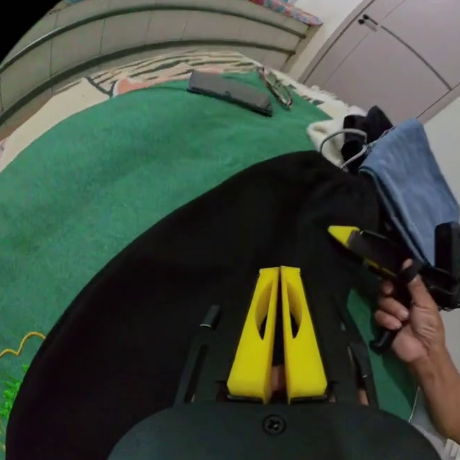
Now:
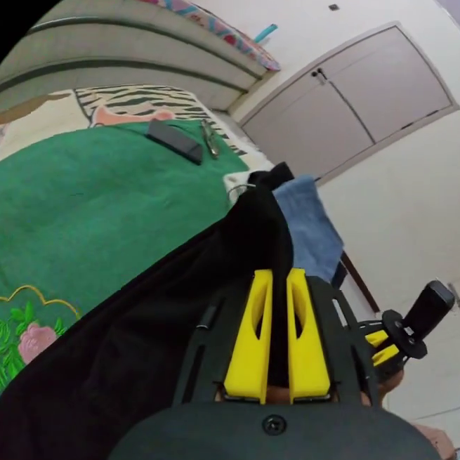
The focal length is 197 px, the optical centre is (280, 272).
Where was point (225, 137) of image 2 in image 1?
[292, 87]
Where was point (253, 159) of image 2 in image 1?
[333, 108]
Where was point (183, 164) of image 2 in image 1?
[249, 117]
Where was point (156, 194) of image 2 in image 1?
[218, 157]
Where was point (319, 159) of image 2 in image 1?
[393, 112]
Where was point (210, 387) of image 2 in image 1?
on the gripper
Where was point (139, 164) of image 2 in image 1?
[185, 123]
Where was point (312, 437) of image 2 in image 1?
on the gripper
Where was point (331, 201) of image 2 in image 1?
hidden
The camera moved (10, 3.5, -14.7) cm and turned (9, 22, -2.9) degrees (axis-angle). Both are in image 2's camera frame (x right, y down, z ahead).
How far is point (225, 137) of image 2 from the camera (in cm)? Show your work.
In image 1: (292, 87)
Lens distortion: too large to triangulate
Depth: about 70.6 cm
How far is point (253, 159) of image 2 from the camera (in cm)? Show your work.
In image 1: (333, 108)
Lens distortion: too large to triangulate
Depth: about 75.3 cm
